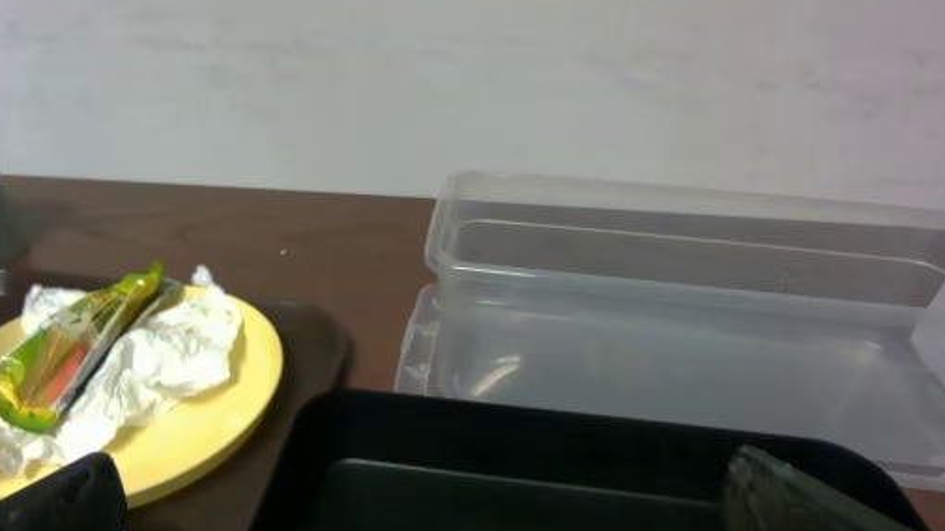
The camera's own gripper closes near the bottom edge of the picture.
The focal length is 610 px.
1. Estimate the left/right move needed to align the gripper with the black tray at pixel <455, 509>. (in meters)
Right: 0.021m.
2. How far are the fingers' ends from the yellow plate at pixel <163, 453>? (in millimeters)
256mm.
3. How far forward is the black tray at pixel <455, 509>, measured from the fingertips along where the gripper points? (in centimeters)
14.9cm.
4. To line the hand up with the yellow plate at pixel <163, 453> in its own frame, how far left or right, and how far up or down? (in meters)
Left: 0.128m / down: 0.138m.
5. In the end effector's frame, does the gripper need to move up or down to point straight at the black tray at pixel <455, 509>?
Down.
